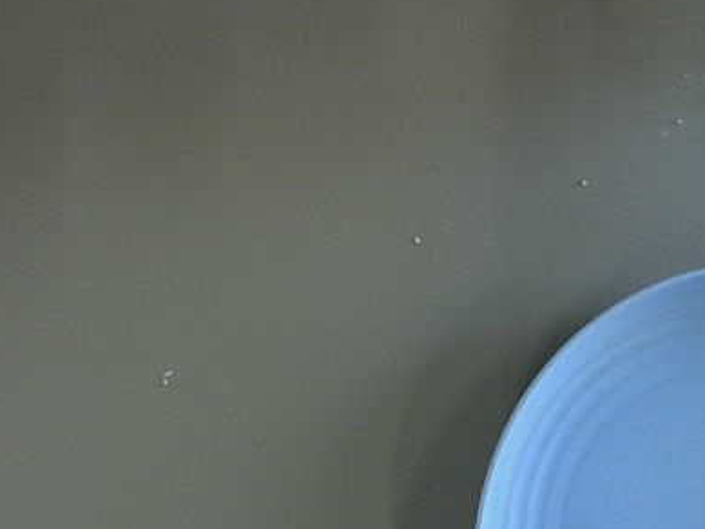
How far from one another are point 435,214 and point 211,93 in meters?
0.10

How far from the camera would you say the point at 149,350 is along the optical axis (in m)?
0.32

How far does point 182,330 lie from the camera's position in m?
0.32

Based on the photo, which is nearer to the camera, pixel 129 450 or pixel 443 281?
pixel 129 450

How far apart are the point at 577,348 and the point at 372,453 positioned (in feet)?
0.29

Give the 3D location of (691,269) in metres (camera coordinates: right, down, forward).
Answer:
(0.142, 0.002, 0.357)

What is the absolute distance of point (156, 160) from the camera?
1.046 ft

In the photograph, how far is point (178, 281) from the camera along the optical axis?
0.32 metres

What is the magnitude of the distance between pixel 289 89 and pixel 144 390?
128 mm

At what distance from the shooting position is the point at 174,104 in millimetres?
320

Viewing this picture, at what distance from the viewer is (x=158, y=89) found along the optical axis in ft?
1.05

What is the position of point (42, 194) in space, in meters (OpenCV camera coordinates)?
(-0.114, -0.026, 0.312)

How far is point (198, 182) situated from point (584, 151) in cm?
15.6

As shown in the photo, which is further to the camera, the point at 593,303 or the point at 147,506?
the point at 593,303

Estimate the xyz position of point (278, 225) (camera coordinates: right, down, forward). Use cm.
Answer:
(-2.9, -1.5, 32.6)

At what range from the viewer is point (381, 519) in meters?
0.33

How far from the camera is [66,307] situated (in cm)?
31.3

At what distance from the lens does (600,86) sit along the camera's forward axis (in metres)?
0.35

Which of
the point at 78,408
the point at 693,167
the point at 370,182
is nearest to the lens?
the point at 78,408

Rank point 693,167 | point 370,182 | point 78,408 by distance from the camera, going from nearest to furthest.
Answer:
point 78,408 < point 370,182 < point 693,167

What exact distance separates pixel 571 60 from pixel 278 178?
129mm

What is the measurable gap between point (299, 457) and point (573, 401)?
0.11 m
